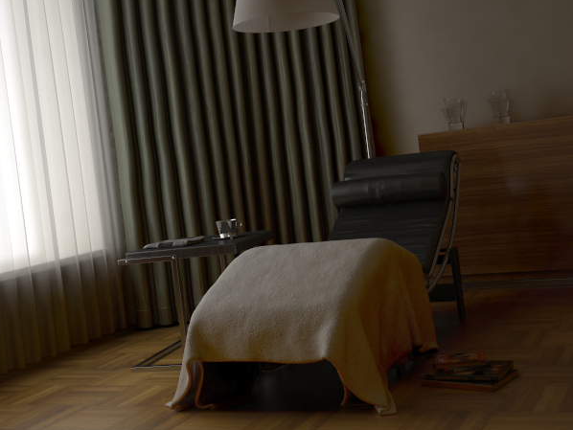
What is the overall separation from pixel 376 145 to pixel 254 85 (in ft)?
3.01

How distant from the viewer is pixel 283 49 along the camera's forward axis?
16.2 feet

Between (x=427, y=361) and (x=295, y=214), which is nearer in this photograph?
(x=427, y=361)

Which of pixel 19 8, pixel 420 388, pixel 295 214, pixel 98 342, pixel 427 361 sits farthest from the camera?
pixel 295 214

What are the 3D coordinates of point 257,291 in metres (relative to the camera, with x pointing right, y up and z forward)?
(-0.10, -0.27, 3.01)

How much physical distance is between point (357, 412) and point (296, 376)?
58cm

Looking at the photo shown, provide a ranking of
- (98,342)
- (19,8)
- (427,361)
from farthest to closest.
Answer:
(98,342) → (19,8) → (427,361)

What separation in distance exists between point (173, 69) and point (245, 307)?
2125 millimetres

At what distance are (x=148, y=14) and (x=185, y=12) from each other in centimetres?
20

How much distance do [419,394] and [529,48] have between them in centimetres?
268

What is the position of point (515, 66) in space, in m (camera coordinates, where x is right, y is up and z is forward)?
(1.35, 0.87, 4.88)

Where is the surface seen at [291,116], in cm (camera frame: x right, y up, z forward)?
(3, 58, 498)

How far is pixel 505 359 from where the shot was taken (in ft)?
10.4

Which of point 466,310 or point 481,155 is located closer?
point 466,310

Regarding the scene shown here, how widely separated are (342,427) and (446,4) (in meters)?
3.15

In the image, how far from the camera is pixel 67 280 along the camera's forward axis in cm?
435

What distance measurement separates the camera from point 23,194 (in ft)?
13.5

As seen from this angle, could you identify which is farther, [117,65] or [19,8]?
[117,65]

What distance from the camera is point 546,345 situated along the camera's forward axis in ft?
10.9

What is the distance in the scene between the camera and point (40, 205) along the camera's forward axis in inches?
165

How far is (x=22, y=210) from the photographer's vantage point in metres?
4.04

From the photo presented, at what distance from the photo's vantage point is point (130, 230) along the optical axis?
4.69m

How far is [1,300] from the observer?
396 centimetres
